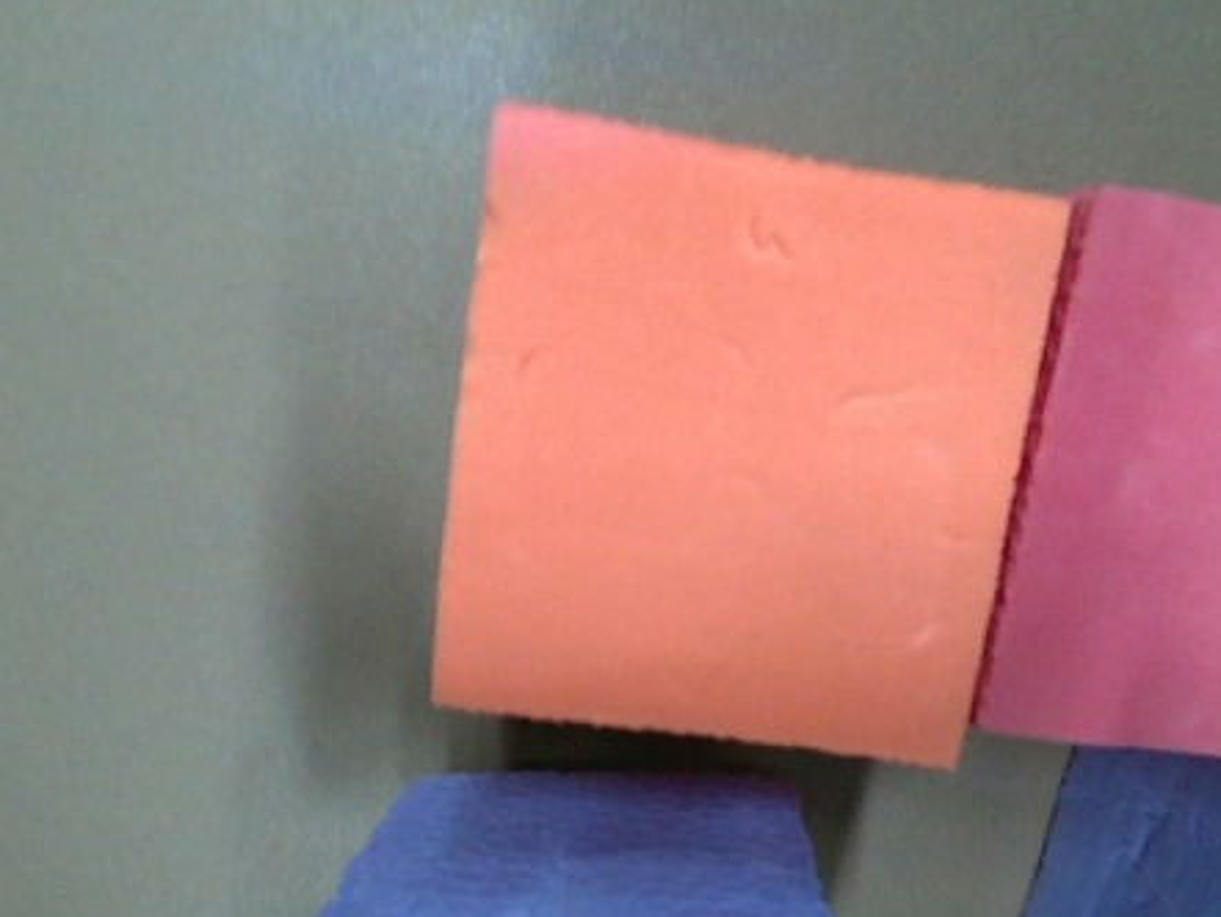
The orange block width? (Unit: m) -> 0.056 meters.
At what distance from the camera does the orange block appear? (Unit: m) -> 0.105 meters.
